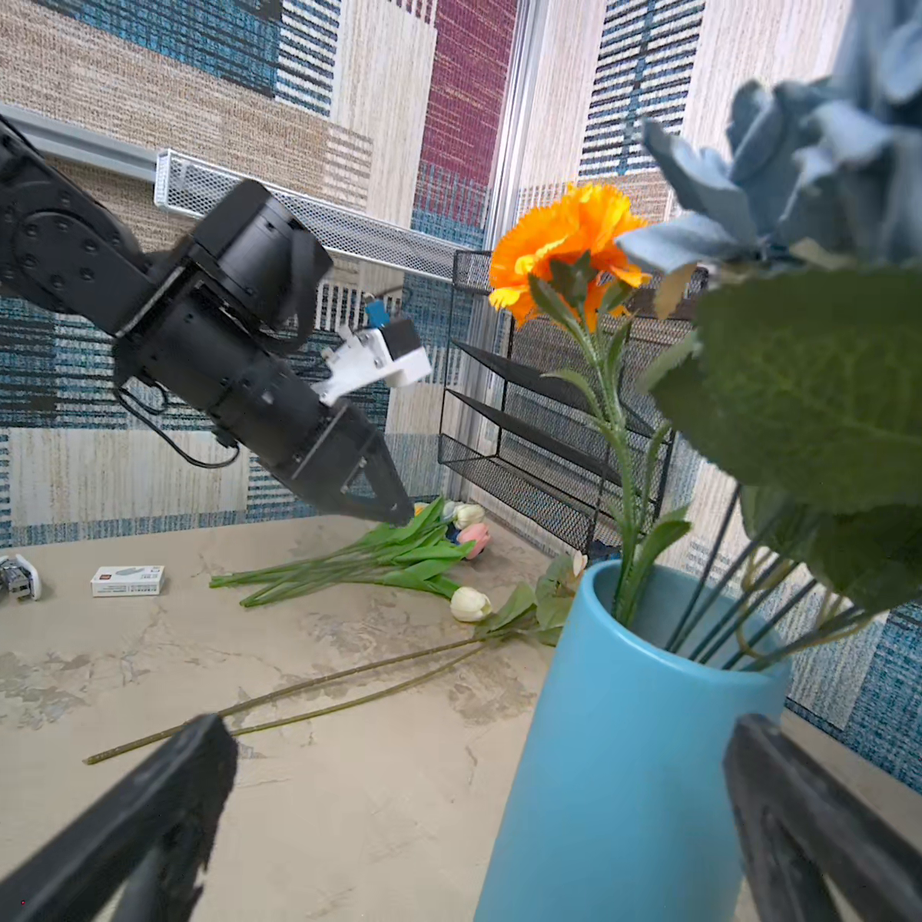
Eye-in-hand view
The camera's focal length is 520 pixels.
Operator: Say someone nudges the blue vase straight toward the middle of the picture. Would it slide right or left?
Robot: left
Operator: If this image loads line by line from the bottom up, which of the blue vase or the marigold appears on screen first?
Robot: the blue vase
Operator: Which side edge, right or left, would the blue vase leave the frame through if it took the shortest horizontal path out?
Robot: right
